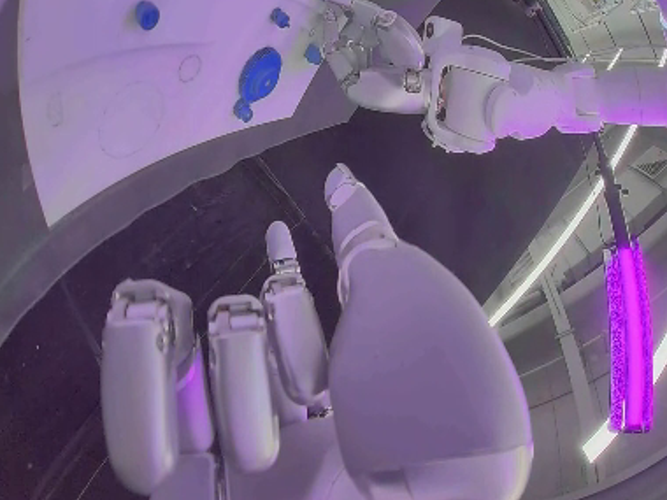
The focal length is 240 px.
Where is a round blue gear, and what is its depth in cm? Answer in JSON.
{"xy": [262, 69], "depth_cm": 22.0}
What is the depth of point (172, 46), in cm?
12.1
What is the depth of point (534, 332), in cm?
219.5
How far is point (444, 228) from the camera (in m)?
1.091
